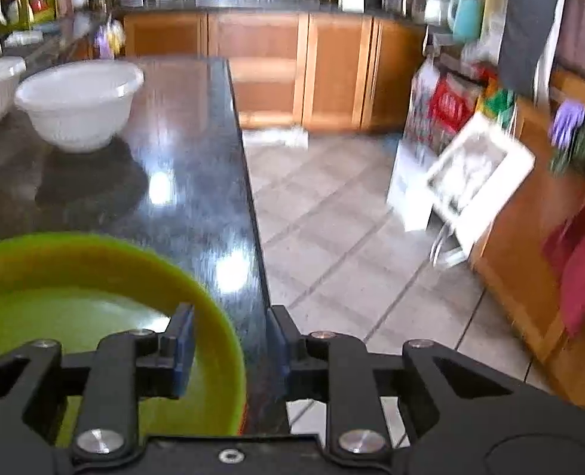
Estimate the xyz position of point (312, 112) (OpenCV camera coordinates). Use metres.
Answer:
(0.139, -0.811, 2.833)

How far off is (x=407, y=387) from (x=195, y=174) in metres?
0.31

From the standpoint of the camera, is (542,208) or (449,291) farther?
(449,291)

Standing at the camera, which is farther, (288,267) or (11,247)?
(288,267)

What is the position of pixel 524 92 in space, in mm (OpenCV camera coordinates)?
(819, -478, 1331)

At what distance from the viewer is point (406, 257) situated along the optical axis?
1.96 metres

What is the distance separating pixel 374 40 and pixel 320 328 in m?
1.89

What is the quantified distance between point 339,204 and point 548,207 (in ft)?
3.76

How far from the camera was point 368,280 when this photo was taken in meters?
1.82

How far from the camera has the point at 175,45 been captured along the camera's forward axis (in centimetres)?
240.7

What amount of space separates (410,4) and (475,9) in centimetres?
61.9

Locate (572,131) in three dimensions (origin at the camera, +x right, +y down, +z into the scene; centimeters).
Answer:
(85.2, -29.5, 111.9)

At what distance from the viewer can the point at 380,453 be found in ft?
0.19

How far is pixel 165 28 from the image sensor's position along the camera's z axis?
232.7 centimetres

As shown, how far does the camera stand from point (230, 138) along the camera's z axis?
43.0 cm

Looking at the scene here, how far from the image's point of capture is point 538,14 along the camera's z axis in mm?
1142

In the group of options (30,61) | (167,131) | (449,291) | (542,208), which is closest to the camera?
(167,131)

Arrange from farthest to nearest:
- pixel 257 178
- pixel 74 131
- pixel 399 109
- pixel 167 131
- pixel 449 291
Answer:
pixel 399 109, pixel 257 178, pixel 449 291, pixel 167 131, pixel 74 131

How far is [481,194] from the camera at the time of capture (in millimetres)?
1416

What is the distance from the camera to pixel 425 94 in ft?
7.75

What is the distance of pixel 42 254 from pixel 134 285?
0.199ft

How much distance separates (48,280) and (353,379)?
0.21 meters

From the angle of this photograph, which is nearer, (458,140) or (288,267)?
(458,140)
